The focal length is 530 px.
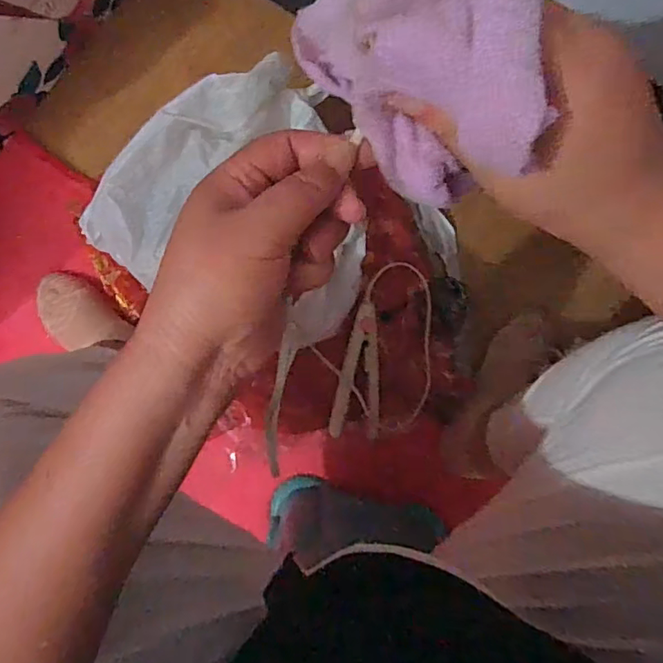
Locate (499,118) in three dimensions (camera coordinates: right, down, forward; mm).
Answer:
(56, -73, 180)

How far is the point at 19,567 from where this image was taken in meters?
0.226

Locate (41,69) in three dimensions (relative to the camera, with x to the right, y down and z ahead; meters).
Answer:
(-0.405, -0.366, 0.629)

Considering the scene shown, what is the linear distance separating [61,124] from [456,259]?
0.604 m

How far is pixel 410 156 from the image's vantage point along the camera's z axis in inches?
9.14

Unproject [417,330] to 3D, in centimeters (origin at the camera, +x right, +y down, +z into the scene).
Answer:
(10.1, -0.9, 69.8)

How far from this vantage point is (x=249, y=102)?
1.796 ft

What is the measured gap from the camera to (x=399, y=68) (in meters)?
0.189

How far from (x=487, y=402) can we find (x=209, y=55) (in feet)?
2.093

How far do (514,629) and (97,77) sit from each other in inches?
30.65

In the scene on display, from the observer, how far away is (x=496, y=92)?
17.5 cm

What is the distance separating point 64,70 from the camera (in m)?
0.668

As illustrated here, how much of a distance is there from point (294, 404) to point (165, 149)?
36.6 centimetres

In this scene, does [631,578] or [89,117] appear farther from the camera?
[89,117]

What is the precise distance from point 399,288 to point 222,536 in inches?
14.39

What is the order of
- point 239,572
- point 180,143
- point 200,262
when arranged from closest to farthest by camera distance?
point 200,262 < point 239,572 < point 180,143

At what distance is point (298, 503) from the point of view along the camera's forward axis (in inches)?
28.81

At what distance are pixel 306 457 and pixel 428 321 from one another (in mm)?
239

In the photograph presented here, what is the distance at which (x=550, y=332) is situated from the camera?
72.4 cm

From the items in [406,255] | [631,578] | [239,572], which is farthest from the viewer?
[406,255]

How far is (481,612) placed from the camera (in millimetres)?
420

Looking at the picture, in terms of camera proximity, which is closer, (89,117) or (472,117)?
(472,117)

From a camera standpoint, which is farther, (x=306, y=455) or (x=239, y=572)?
(x=306, y=455)
